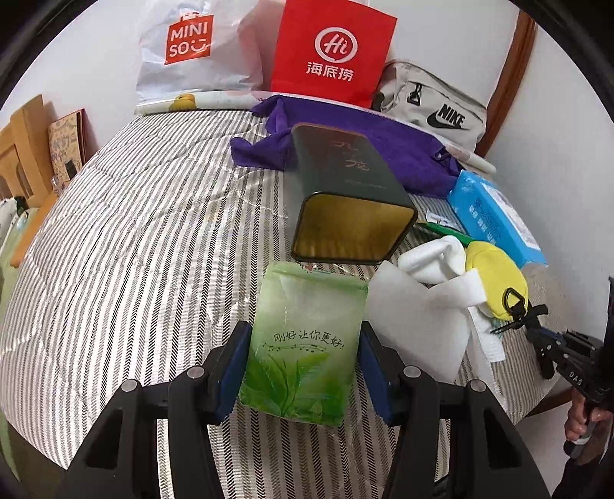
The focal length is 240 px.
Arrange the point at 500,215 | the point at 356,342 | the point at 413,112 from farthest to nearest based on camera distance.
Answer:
the point at 413,112
the point at 500,215
the point at 356,342

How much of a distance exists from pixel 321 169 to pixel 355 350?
0.107 metres

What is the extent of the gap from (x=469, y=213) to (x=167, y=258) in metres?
0.336

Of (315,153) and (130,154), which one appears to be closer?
(315,153)

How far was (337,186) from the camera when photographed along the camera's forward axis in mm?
130

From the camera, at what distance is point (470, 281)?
4.69 inches

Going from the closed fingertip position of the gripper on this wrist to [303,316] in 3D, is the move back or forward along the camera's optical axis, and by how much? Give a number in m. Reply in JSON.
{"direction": "back", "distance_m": 0.025}

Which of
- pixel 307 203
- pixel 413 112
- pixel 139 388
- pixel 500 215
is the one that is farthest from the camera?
pixel 413 112

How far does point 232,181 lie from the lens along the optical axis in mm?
219

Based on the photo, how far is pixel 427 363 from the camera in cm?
11.3

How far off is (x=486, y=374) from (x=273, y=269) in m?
0.197

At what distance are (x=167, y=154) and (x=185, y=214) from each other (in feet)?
0.420

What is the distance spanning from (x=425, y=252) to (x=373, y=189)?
0.057 meters

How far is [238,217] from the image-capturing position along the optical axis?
0.190 m

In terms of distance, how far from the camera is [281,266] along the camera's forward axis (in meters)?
0.117

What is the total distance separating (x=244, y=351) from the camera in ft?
0.318

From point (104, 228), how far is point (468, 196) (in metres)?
0.409

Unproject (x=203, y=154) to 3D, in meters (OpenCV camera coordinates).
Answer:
(-0.120, -0.136, 0.243)

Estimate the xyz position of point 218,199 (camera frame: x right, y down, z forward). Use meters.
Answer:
(-0.077, -0.061, 0.198)

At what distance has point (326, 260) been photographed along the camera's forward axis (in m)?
0.176

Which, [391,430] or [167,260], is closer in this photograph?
[391,430]

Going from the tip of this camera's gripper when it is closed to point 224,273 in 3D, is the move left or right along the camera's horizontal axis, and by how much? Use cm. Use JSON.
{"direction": "left", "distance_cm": 5.4}

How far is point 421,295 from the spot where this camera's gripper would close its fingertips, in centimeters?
7.6

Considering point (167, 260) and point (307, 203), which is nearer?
point (307, 203)

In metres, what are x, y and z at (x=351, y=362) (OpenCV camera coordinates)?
(0.022, 0.043, 0.099)

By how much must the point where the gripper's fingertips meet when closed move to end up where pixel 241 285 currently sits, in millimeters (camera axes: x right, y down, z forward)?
(-41, -22, 22)

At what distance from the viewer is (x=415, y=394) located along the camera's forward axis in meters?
0.062
